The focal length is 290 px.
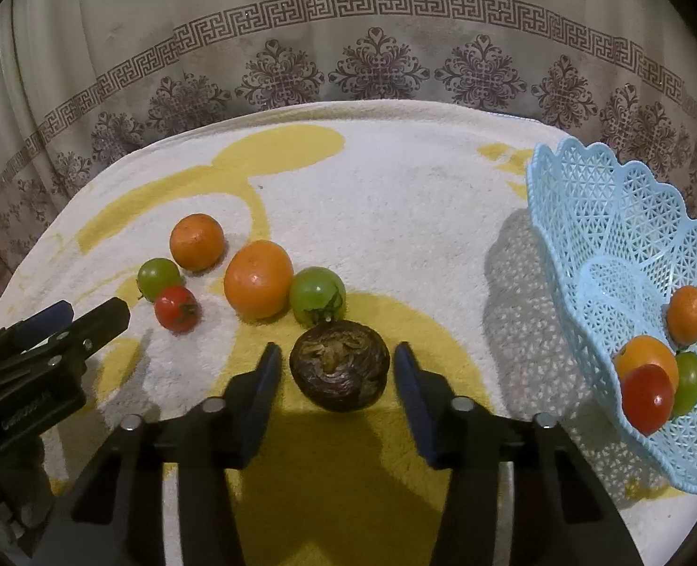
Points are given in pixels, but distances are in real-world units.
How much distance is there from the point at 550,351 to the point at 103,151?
2.391ft

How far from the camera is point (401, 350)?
0.114 meters

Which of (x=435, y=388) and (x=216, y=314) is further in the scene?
(x=216, y=314)

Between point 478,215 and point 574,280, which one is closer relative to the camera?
point 574,280

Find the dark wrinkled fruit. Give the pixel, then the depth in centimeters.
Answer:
(340, 371), 10.6 centimeters

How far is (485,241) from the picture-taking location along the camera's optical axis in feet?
0.523

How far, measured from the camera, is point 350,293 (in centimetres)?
15.2

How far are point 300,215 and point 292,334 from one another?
9.2 cm

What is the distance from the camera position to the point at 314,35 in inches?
11.49

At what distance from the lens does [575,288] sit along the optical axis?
0.415 feet

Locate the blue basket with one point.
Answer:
(588, 214)

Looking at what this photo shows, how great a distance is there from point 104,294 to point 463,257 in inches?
10.40

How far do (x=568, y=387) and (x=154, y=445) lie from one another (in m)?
0.161

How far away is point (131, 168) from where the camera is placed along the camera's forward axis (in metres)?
0.306

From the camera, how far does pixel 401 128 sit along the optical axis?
273mm

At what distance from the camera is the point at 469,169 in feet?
0.666

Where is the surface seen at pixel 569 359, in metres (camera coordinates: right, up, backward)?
(0.107, -0.037, -0.106)

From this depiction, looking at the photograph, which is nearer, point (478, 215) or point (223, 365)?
point (223, 365)

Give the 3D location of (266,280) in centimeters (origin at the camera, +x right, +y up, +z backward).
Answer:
(-3.9, 0.1, -13.5)
